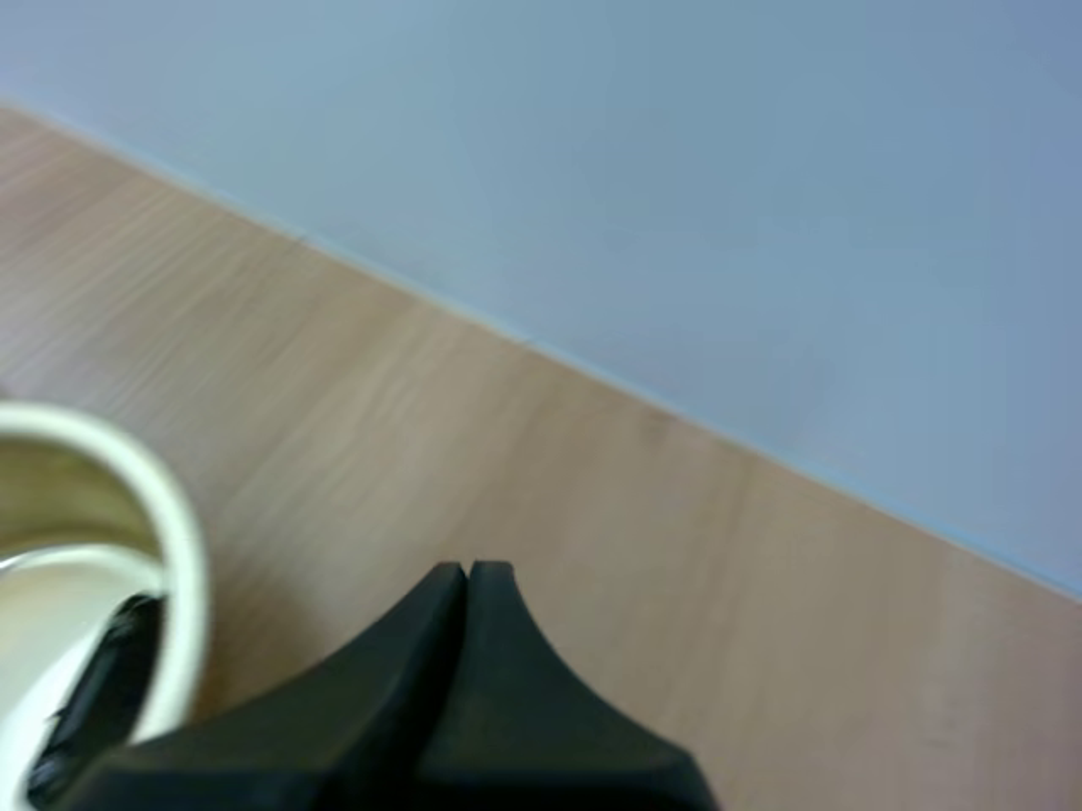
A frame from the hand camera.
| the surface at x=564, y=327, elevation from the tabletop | 0.9 inches |
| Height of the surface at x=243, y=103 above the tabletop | 2.9 inches |
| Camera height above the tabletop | 9.9 inches |
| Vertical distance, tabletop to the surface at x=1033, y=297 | 4.7 inches |
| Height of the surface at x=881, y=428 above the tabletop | 1.9 inches |
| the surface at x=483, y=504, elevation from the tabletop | 0.0 inches |
